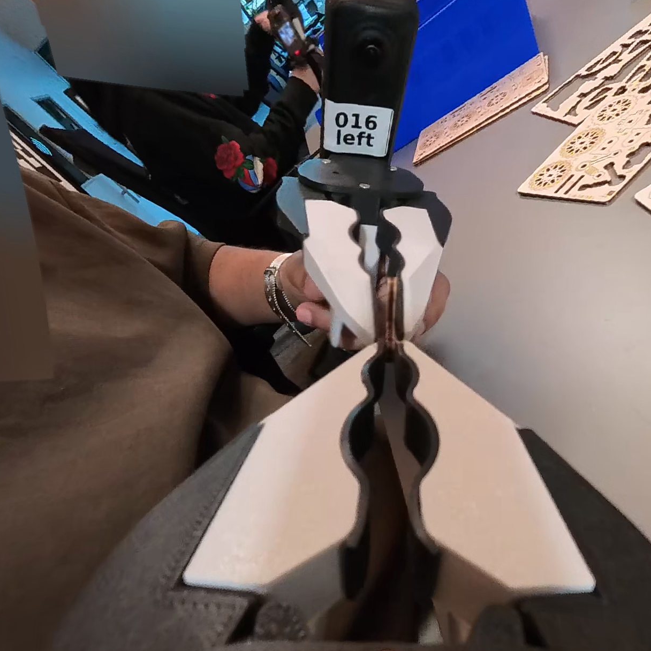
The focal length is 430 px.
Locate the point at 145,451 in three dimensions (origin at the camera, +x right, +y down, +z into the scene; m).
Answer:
(-0.086, 0.064, 0.221)

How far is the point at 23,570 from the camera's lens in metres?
0.163

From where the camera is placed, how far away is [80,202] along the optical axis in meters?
0.391

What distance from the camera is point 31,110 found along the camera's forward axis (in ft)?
15.995

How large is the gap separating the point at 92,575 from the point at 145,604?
13.6 cm

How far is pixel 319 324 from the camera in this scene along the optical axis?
26.7 cm

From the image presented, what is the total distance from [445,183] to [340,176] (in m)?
0.253

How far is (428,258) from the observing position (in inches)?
7.52

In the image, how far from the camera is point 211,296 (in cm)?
46.1

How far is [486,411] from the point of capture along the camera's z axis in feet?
0.306

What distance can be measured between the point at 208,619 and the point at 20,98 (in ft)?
19.313

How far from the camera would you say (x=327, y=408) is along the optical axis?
9.9 centimetres

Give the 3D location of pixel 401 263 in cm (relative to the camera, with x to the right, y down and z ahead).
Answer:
(3.4, -2.5, 18.5)

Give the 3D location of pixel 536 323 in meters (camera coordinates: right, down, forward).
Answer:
(0.130, -0.001, 0.249)

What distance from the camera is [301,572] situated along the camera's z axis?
62 millimetres

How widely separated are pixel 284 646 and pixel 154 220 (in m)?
3.056
